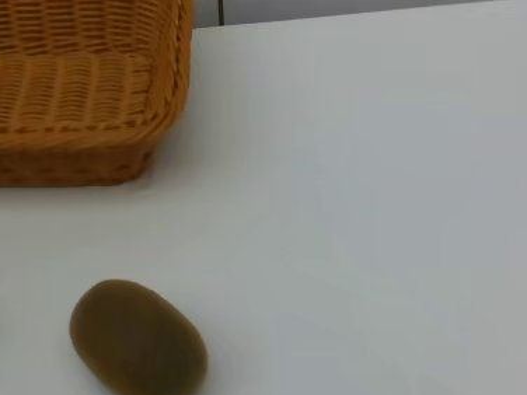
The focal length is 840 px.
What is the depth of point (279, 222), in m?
0.534
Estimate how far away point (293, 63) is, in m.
0.653
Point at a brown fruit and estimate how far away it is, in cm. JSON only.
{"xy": [132, 336], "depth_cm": 42.8}
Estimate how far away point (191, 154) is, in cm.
58.5
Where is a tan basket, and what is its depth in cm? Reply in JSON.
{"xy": [63, 63], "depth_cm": 66.6}
